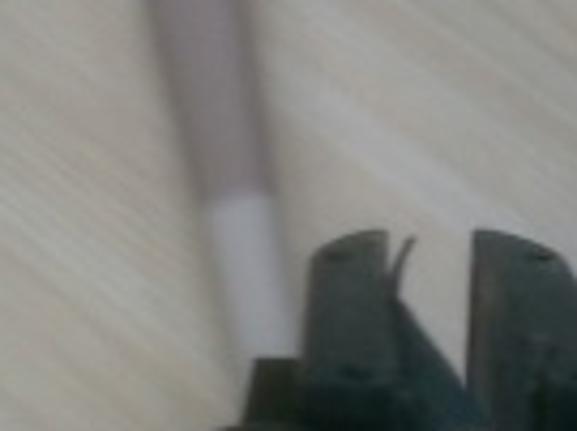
1. What distance separates pixel (275, 66) from the camera (inches)? Just the number.
7.9
2. More than 5 inches between the camera and pixel (515, 352)? Reply YES or NO.
NO
3. What depth would a depth sensor at the camera report for pixel (344, 352) (inches)? Just the number.
3.2
4. How far would I have to move to get from pixel (53, 104) to pixel (344, 352) in a straight line (inches)? Just the number.
5.5
5. Find the depth of pixel (485, 343). Answer in inches. Just the number.
3.9
6. Pixel (485, 343) from pixel (476, 117), distance (inches)? Just the number.
4.0
7. How far off is pixel (271, 258) from whoever took this picture (inches)? Just the number.
7.3
8. How far is pixel (476, 117) from where the picture was taken (inches)? Just the number.
7.6
